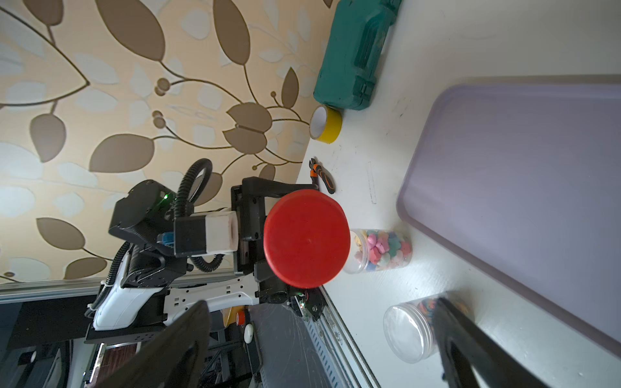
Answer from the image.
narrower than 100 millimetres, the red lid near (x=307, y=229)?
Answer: yes
